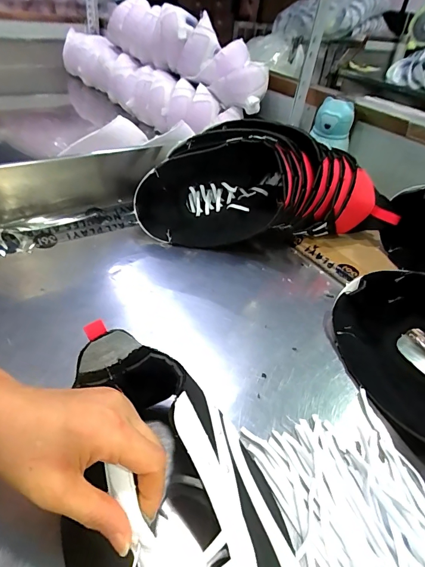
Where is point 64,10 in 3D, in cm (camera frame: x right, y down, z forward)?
(-62.4, -114.8, 151.9)

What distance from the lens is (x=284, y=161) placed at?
54.1 centimetres

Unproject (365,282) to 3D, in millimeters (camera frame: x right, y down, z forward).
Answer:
(203, -2, 486)

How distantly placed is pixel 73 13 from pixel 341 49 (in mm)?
1584

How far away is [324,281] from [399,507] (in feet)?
1.06

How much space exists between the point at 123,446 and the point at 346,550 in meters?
0.20

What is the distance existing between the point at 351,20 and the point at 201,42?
75.59 inches

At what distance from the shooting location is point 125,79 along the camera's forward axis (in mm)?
1036

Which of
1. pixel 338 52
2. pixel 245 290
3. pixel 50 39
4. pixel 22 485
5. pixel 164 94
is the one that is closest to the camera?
pixel 22 485

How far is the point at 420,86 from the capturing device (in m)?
1.99

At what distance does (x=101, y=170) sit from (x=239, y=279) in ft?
1.17

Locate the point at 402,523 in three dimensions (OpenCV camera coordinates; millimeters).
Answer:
(147, 186, 283)

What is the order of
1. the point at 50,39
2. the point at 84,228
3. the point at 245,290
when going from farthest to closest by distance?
the point at 50,39 → the point at 84,228 → the point at 245,290

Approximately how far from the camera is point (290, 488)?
1.016 ft

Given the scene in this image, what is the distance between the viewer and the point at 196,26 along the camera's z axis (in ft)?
2.86

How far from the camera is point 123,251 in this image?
1.864 feet

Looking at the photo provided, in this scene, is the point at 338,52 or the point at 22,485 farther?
the point at 338,52

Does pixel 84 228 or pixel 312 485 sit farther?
pixel 84 228

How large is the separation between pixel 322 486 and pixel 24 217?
540 millimetres

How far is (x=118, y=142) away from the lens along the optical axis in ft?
2.14

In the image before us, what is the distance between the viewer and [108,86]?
1153 mm

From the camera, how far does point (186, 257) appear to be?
0.56m

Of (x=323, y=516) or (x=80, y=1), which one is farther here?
(x=80, y=1)
